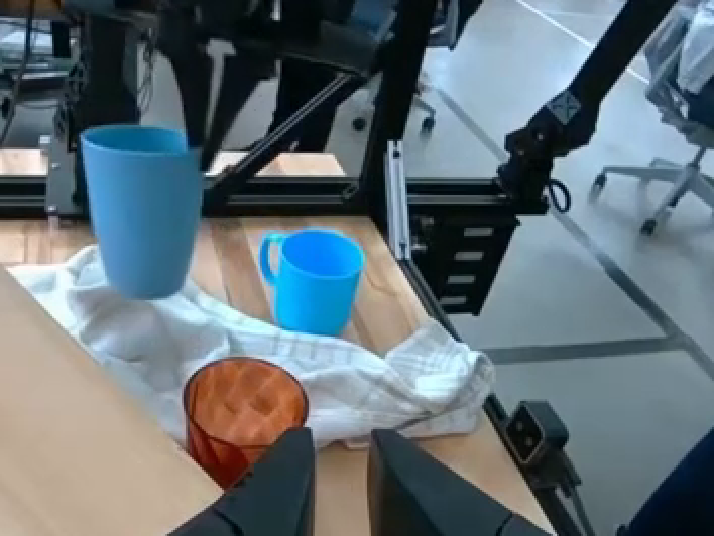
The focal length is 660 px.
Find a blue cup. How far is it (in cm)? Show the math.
Location: (319, 260)
Edge pixels: (312, 230), (312, 333)
Size in the image = 333 - 230 = 103 px
True size ≈ 10.9 cm
Distance = focal length · true size / size in the image = 660 · 10.9 / 103 = 69.8 cm
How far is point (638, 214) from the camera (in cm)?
297.3
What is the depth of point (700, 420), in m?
1.946
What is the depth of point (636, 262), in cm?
263.1
